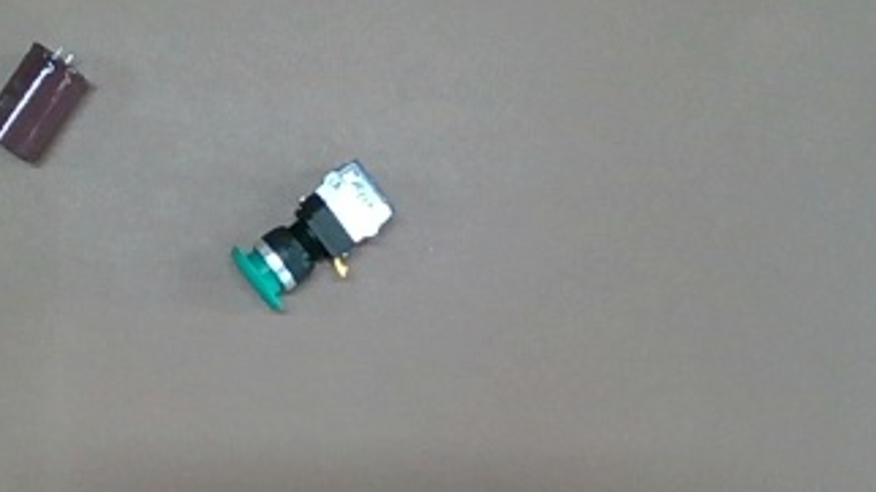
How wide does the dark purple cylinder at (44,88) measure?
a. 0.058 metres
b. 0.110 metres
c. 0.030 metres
c
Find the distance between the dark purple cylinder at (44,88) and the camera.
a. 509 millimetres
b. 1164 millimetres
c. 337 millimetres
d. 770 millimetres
a
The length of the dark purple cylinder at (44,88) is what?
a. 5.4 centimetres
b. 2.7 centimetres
a
